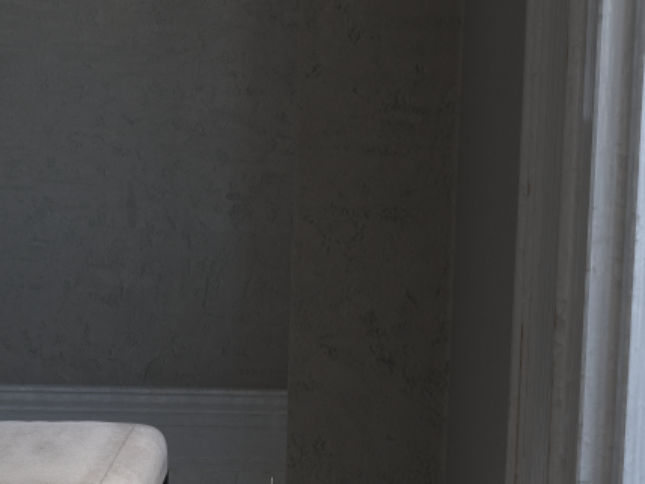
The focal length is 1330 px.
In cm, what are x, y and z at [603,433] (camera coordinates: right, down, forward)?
(16, 11, 75)

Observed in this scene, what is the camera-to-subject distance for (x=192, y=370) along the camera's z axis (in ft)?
15.5

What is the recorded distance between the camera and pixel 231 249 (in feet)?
15.4

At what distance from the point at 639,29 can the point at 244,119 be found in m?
3.97

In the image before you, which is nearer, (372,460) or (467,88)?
(467,88)

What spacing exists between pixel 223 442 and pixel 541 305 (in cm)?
396

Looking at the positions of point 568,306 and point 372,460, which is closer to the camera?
point 568,306

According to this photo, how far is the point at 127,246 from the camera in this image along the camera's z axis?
4.69 m

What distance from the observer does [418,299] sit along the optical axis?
164 cm

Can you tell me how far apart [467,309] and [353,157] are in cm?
26

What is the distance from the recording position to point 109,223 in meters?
4.68

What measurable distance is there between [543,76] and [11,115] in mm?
3978

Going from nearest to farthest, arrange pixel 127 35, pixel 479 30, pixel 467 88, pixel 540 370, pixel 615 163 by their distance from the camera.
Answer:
pixel 615 163 → pixel 540 370 → pixel 479 30 → pixel 467 88 → pixel 127 35

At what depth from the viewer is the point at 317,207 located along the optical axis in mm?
1633

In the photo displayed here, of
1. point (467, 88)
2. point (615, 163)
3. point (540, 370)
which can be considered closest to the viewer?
point (615, 163)

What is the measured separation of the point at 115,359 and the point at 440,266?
3221 mm

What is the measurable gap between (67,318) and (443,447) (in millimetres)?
3217

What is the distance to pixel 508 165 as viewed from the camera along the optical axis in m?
1.21

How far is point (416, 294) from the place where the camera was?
1643mm

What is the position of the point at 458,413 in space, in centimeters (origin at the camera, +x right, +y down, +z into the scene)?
(16, 20, 154)

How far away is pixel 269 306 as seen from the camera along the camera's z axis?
4710mm

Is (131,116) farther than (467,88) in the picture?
Yes

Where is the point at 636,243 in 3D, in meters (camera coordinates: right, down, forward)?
(0.17, 0.00, 0.72)
